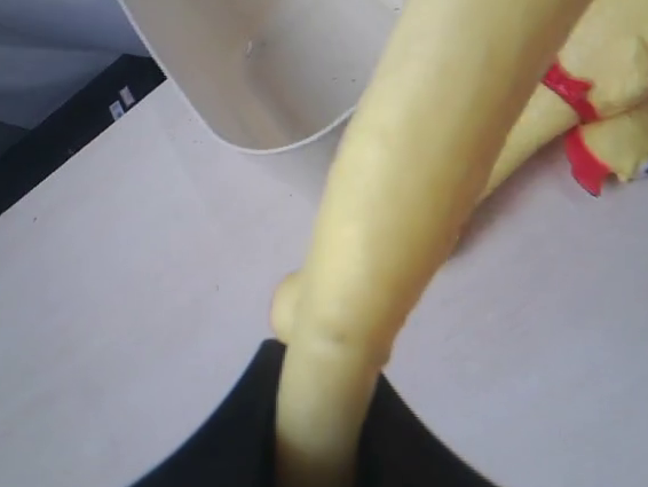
By what amount is point 589,96 deeper than point 416,250 in cm?

approx. 22 cm

Tell me which of the long rubber chicken at 403,196 and point 18,408 sits nearer to the lens.

the long rubber chicken at 403,196

quick q: point 136,49 under 60 cm from the cam? (yes/no)

no

I need the actual distance from point 136,49 to the long rubber chicken at 403,196, not the on-screen one. In cm, please.

approx. 72 cm

Roughly how far is point 440,4 from point 18,408 in the actual scene in cm?

approx. 50 cm

Measure point 416,250 to point 589,96, straight line. In cm, please.

approx. 26 cm

Quick one: depth of point 211,332 in cm?

approx. 42 cm

Depth order question: does point 228,269 come after point 440,4 going away from the camera? (yes/no)

yes

